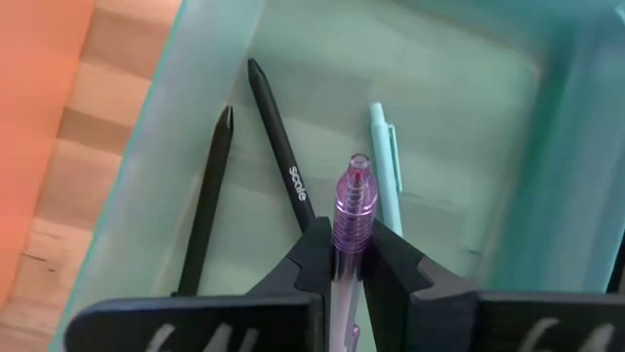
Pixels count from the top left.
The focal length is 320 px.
Input: distance camera the spot at [34, 173]
Output: roughly 16.9 cm
Input: The spot at [200, 247] from the teal pen at [388, 160], distance?
Output: roughly 11.2 cm
Input: Are the camera and the teal pen at [388, 160] separated by more than 10 cm?
Output: yes
Input: What's the distance to the spot at [398, 224] from the camera position?
Output: roughly 17.7 cm
Input: depth from camera for the spot at [387, 245]
Output: roughly 8.2 cm
Input: Which is nearest the camera out of the spot at [315, 229] and the spot at [463, 43]?
Output: the spot at [315, 229]
